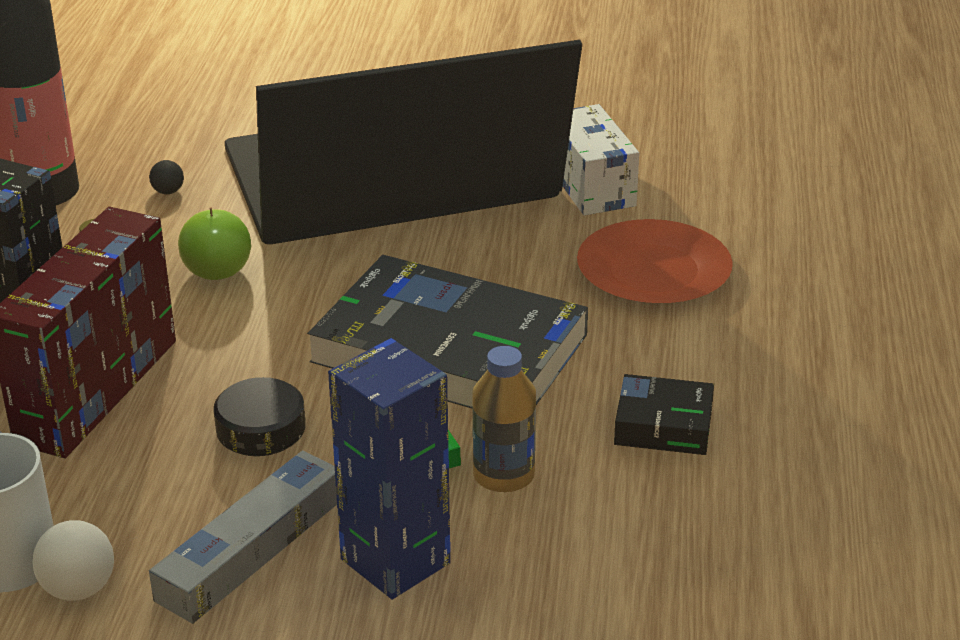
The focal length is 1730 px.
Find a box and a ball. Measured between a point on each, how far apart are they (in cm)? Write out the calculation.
Box: pixel (391, 466), depth: about 138.0 cm
Ball: pixel (73, 560), depth: about 142.1 cm
Gap in the image plane: about 27.6 cm
Depth gap = 142.1 - 138.0 = 4.1 cm
Total distance = sqrt(gap in the image plane^2 + depth gap^2) = sqrt(27.6^2 + 4.1^2) = 27.9 cm
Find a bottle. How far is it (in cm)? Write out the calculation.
Pixel: (504, 423)
Edges: (473, 418), (535, 418)
Apparent span = 535 - 473 = 62 px
Actual span: about 5.5 cm
Distance from the camera = focal length * actual span / apparent span = 1730 * 5.5 / 62 = 153.5 cm
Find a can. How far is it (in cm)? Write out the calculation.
Pixel: (259, 416)
Edges: (215, 421), (304, 411)
Apparent span = sqrt((304 - 215)^2 + (421 - 411)^2) = 90 px
Actual span: about 8.2 cm
Distance from the camera = focal length * actual span / apparent span = 1730 * 8.2 / 90 = 157.6 cm
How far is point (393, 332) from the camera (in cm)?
172.0
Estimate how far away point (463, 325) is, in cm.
172.9
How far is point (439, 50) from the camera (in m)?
2.320
